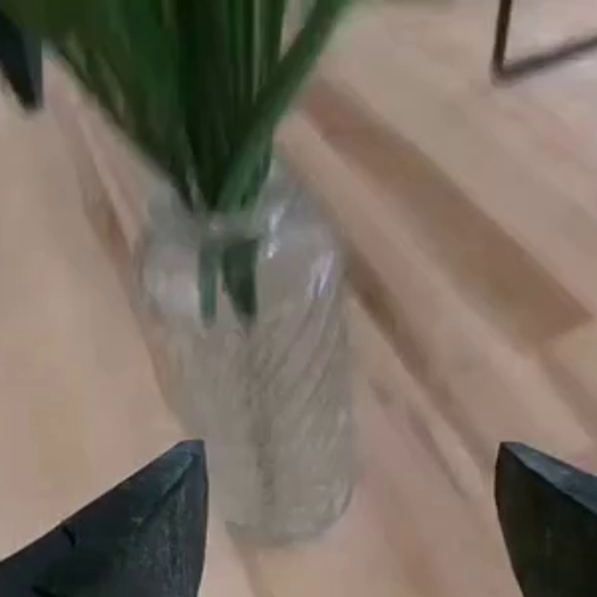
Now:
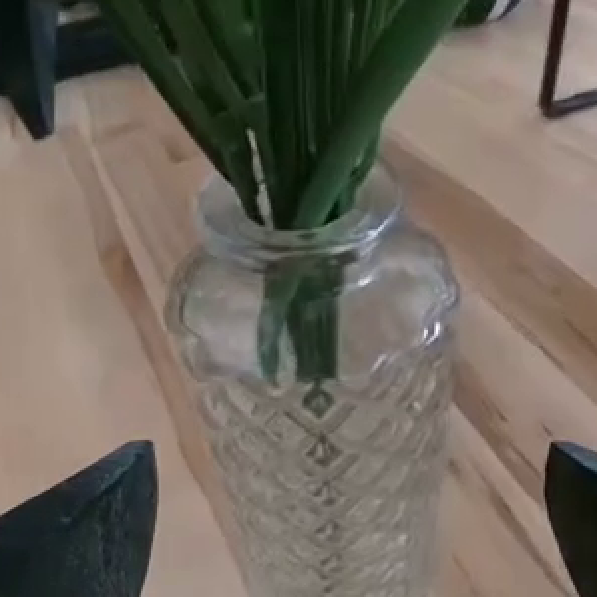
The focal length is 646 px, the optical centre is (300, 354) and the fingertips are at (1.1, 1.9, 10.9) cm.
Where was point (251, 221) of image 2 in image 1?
[185, 209]
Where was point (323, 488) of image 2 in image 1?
[255, 406]
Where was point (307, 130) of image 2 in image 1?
[220, 138]
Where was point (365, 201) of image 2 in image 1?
[267, 191]
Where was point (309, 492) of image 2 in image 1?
[244, 409]
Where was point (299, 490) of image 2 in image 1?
[236, 408]
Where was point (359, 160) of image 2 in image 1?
[259, 162]
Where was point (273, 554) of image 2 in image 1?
[222, 459]
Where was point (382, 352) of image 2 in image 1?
[289, 302]
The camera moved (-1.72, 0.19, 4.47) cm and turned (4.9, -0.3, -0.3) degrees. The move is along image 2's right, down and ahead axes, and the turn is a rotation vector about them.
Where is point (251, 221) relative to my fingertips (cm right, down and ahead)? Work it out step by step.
Match in image 1: (185, 209)
Lens distortion: small
With the camera's turn undone = (185, 209) rotated by (-4.9, 0.3, 0.3) degrees = (191, 266)
Disparity in x = 191 - 251 = -60 px
Pixels from centre = 191 - 300 = -109 px
Depth = (focal length · move right - pixels from centre · move ahead) / disparity = (646 · (-1.72) - (-109) · 4.47) / (-60) = (-1111.12 - (-487.23)) / (-60) = -623.89 / (-60) = 10.4 cm
Right of the camera = (x - centre x) · depth / focal length = (251 - 300) · 10.4 / 646 = -0.8 cm
Down from the camera = (y - centre y) · depth / focal length = (221 - 354) · 10.4 / 646 = -2.1 cm
Offset = (right, down, depth) - fingertips = (-0.8, -2.1, 10.4) - (1.1, 1.9, 10.9) = (-1.9, -4.0, -0.5) cm
Between the fingers? no
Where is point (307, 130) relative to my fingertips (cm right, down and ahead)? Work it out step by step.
Match in image 1: (220, 138)
Lens distortion: small
With the camera's turn undone = (220, 138) rotated by (-4.9, 0.3, 0.3) degrees = (226, 198)
Disparity in x = 226 - 307 = -81 px
Pixels from centre = 226 - 300 = -74 px
Depth = (focal length · move right - pixels from centre · move ahead) / disparity = (646 · (-1.72) - (-74) · 4.47) / (-81) = (-1111.12 - (-330.78)) / (-81) = -780.34 / (-81) = 9.6 cm
Right of the camera = (x - centre x) · depth / focal length = (307 - 300) · 9.6 / 646 = 0.1 cm
Down from the camera = (y - centre y) · depth / focal length = (130 - 354) · 9.6 / 646 = -3.3 cm
Offset = (right, down, depth) - fingertips = (0.1, -3.3, 9.6) - (1.1, 1.9, 10.9) = (-1.0, -5.2, -1.3) cm
Between the fingers? no
